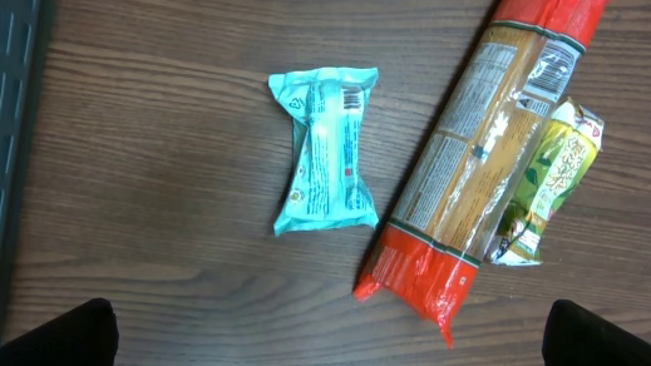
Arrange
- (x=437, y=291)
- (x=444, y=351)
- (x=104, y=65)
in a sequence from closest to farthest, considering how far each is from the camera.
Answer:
1. (x=437, y=291)
2. (x=104, y=65)
3. (x=444, y=351)

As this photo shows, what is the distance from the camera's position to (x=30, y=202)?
30.9cm

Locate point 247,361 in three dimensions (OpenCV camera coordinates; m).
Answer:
(-0.063, 0.146, 0.332)

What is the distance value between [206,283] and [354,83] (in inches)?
7.75

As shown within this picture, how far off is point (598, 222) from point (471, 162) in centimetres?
16.2

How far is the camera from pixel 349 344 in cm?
34.2

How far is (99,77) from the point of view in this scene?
313 mm

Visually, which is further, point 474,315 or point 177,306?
point 474,315

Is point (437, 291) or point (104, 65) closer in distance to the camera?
point (437, 291)

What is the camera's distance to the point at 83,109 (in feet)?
1.024

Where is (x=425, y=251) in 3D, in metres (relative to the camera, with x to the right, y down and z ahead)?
(0.073, 0.050, 0.299)

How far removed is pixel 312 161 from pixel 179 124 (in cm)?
11.2

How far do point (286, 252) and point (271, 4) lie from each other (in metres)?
0.202

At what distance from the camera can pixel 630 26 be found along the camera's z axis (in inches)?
14.47

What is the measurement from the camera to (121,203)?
0.317 meters

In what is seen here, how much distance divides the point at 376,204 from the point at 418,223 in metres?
0.046

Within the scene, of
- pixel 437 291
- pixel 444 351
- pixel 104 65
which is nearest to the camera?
pixel 437 291

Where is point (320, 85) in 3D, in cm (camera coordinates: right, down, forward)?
(-0.4, -7.3, 30.7)

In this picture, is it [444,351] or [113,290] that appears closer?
[113,290]

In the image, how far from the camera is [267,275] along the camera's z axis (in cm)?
33.2

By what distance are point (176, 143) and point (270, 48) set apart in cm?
10.7

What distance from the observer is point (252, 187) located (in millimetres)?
329

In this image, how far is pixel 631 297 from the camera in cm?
37.4
